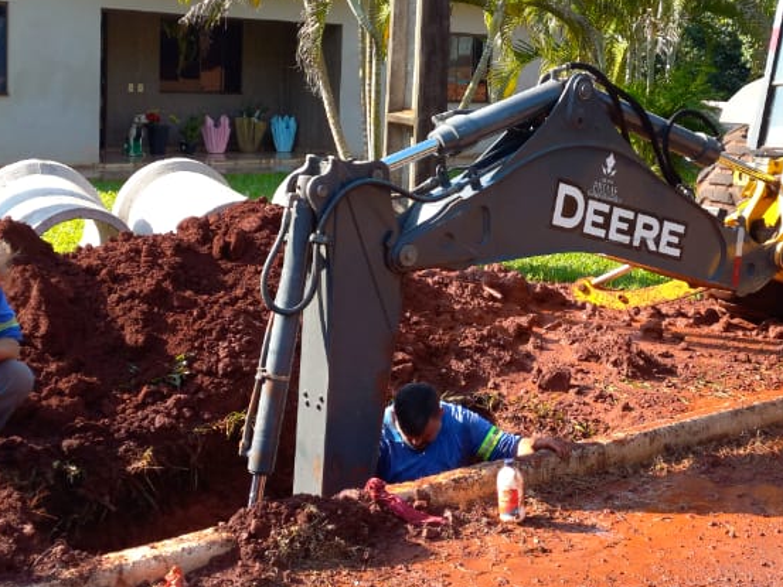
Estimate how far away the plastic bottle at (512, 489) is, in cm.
544.9
